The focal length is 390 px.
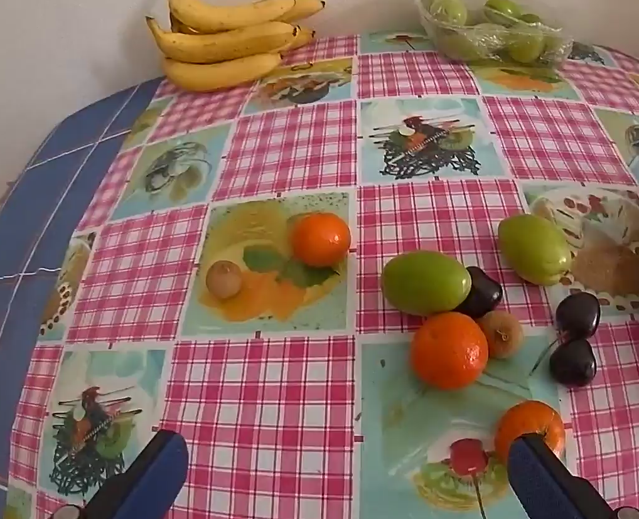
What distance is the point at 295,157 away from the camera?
32.6cm

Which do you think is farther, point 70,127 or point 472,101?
point 70,127

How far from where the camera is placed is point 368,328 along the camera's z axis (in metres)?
0.221

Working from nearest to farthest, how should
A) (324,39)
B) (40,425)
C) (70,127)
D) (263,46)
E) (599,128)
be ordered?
(40,425)
(599,128)
(263,46)
(324,39)
(70,127)

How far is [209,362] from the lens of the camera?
0.229 meters

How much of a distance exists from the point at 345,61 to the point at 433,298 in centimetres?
35.7

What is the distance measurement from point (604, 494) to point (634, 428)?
4.4 cm

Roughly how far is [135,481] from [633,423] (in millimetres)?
238

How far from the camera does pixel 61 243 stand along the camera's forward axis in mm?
346

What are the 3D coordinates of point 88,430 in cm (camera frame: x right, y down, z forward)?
(-16.6, 11.2, 21.6)

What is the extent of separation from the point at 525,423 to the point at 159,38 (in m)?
0.526

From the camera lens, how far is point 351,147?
0.319 metres

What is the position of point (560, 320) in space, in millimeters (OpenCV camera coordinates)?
(138, 31, 188)

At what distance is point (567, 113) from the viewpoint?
1.002 feet

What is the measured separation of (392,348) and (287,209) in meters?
0.134

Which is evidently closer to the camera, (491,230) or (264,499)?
(264,499)

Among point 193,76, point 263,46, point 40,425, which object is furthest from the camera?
point 193,76

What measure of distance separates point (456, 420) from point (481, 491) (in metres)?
0.041

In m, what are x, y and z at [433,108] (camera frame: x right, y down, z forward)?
(0.103, -0.144, 0.332)

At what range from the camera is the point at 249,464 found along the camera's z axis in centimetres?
18.6

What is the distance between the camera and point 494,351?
18.3 cm

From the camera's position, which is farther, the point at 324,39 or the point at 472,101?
the point at 324,39

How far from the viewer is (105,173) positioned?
39.9 cm
